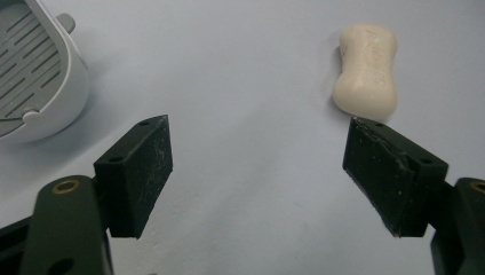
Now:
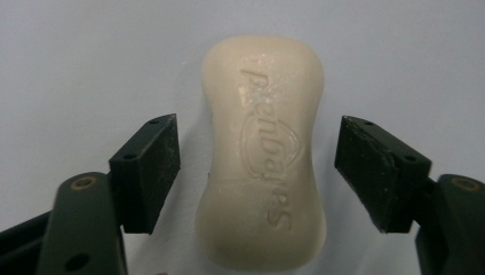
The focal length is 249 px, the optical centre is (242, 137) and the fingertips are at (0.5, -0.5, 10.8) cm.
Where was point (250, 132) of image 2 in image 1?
[368, 50]
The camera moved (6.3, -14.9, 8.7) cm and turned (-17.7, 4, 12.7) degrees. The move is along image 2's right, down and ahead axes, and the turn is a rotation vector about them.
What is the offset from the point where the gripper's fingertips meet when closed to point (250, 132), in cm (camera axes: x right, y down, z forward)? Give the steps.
In image 1: (368, 50)
Lens distortion: small
Corrected for the turn = (368, 50) rotated by (17.7, -4, -12.7) degrees = (334, -75)
Disparity in y = -75 - 132 = -207 px
Pixels from centre = -75 - 137 = -212 px
Depth = (focal length * move down - pixels from centre * move ahead) / disparity = (249 * (-14.9) - (-212) * 8.7) / (-207) = (-3710.1 - (-1844.4)) / (-207) = -1865.7 / (-207) = 9.0 cm
Right of the camera = (x - centre x) * depth / focal length = (250 - 242) * 9.0 / 249 = 0.3 cm
Down from the camera = (y - centre y) * depth / focal length = (132 - 137) * 9.0 / 249 = -0.2 cm
From the fingertips = (right, down, depth) - fingertips = (0.3, -0.2, 9.0) - (0.5, -0.5, 10.8) = (-0.2, 0.3, -1.8) cm
If I closed now, would that point be between the fingertips? yes
